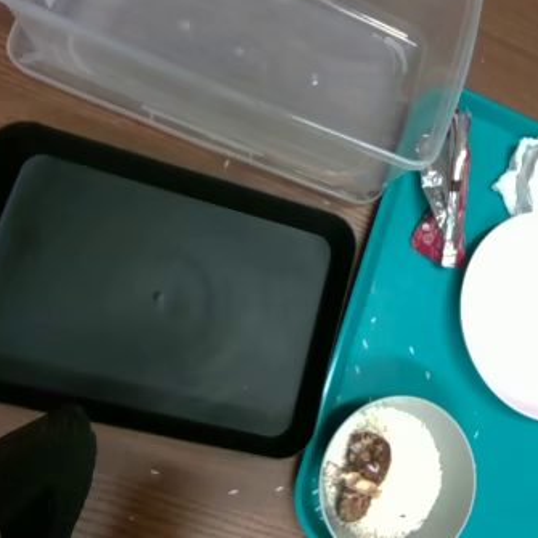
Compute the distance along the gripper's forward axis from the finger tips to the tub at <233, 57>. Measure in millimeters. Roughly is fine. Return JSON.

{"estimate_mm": 407}

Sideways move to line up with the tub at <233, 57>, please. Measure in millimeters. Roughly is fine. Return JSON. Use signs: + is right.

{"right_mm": -96}

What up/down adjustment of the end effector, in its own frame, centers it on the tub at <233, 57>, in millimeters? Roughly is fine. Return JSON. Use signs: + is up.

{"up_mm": 24}

